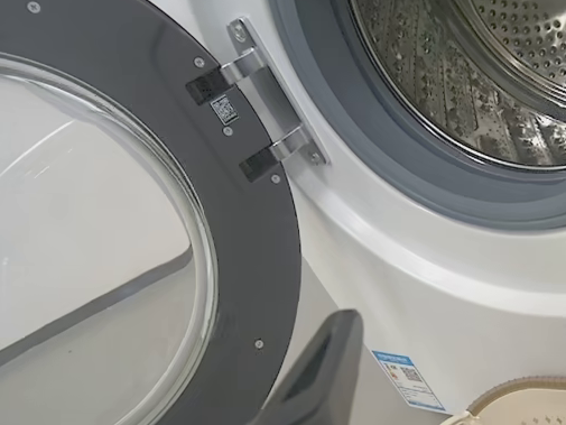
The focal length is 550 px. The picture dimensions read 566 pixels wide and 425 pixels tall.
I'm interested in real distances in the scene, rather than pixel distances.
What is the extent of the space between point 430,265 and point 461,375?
160 mm

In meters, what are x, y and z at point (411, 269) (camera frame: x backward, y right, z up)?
(-0.511, 0.118, -0.055)

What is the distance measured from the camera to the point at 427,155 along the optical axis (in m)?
0.471

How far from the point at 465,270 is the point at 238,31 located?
28.1 cm

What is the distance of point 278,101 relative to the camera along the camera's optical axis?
1.649 ft

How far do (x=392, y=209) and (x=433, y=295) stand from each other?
3.72 inches

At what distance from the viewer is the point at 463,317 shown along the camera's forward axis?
0.504 m

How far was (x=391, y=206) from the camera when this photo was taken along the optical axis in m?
0.500

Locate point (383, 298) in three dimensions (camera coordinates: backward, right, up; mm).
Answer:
(-580, 103, -93)

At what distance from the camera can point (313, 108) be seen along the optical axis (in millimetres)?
493

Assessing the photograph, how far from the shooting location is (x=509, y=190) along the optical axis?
42.4 centimetres

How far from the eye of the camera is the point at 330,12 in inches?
18.40

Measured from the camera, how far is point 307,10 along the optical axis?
449 mm

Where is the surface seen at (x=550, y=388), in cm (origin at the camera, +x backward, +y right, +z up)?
(-45.7, 23.9, -16.4)

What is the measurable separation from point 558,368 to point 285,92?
0.350m

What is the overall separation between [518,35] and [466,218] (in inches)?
12.42

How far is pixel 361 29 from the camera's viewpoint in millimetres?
495
